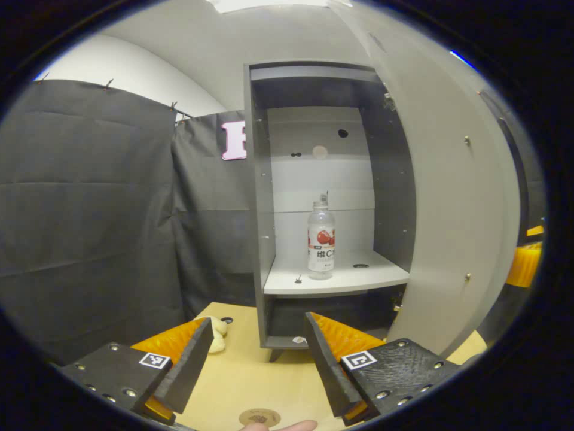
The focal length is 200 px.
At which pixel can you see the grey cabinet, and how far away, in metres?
(259, 198), 0.413 metres

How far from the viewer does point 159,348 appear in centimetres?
6.5

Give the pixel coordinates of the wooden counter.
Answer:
(242,376)

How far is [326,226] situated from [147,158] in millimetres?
1032

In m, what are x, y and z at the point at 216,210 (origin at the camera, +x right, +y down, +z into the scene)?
(-0.382, -0.033, 0.992)

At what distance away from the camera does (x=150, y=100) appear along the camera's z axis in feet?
2.626

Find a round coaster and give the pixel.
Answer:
(259,417)

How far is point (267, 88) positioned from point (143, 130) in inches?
33.77

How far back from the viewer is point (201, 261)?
3.270ft

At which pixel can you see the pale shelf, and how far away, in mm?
(344,277), 435 mm

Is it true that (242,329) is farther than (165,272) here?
No

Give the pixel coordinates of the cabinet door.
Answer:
(445, 203)

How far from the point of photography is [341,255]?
2.017 ft

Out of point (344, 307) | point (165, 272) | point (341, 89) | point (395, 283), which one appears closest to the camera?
point (395, 283)

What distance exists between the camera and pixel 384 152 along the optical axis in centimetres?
51.1

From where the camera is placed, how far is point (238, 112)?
1102mm

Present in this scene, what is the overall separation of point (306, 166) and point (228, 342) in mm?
796

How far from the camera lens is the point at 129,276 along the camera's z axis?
661 millimetres

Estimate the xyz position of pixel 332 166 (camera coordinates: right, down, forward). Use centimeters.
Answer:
(16.7, -19.6, 64.7)

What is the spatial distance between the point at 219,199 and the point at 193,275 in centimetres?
54.5

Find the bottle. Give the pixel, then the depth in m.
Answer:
(321,239), 0.434 m

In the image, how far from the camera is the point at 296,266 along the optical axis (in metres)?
0.540

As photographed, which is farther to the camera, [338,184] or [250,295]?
[250,295]
